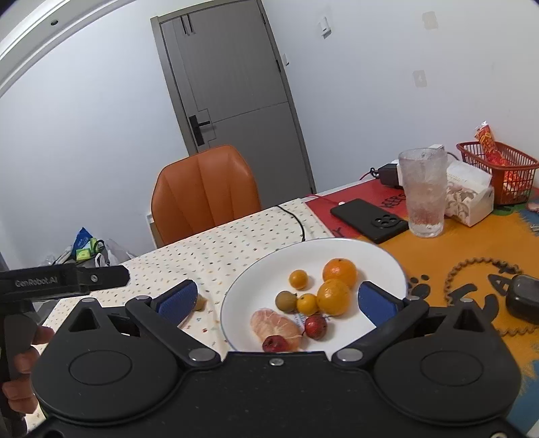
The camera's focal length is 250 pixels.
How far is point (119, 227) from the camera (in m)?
1.827
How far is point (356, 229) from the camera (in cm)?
42.1
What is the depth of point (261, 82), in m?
1.721
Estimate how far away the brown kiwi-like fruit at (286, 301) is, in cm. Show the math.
True size ≈ 2.5 cm
Endpoints: (275, 301), (296, 302)
Size in pixels = sqrt((296 - 275)^2 + (302 - 301)^2) = 21 px
Depth = focal length * true size / size in pixels = 250 * 2.5 / 21 = 29.8 cm
